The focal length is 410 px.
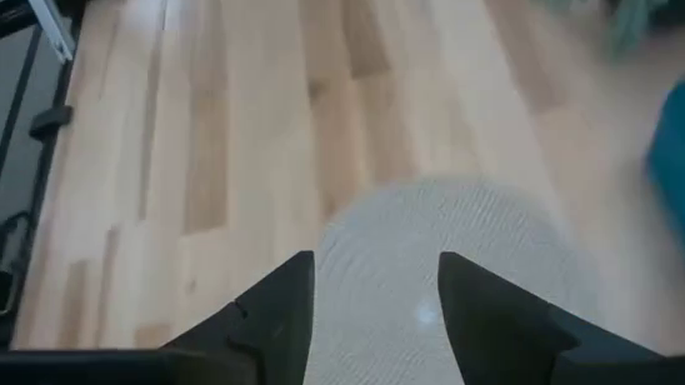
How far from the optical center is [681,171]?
0.752 ft

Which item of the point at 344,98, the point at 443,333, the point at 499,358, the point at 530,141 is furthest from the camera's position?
the point at 344,98

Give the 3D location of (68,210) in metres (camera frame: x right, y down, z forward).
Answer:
(-0.298, 0.020, 0.435)

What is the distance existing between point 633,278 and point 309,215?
0.753 feet

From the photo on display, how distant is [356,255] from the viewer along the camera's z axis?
30.6 cm

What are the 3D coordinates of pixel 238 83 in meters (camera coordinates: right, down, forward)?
(-0.112, -0.117, 0.435)

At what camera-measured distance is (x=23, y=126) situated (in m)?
0.53

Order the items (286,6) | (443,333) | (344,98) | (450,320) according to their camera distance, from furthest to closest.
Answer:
(286,6) > (344,98) > (443,333) > (450,320)

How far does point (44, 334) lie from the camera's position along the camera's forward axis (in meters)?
0.37

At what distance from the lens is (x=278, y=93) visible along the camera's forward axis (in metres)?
0.41

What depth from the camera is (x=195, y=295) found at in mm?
342

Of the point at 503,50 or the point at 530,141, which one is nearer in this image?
the point at 530,141

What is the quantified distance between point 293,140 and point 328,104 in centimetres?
4.8

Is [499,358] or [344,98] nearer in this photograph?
[499,358]

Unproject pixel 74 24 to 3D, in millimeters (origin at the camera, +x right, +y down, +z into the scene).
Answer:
(-373, -234, 559)

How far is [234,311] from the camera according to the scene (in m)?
0.07

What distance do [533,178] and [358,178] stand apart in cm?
13.4

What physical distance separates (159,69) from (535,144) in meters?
0.42

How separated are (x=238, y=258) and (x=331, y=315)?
0.10 meters

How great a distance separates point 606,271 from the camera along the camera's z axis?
259mm

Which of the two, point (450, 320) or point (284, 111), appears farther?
point (284, 111)

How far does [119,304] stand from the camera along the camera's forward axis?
0.36 m

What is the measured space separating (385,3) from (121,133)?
1.063 ft
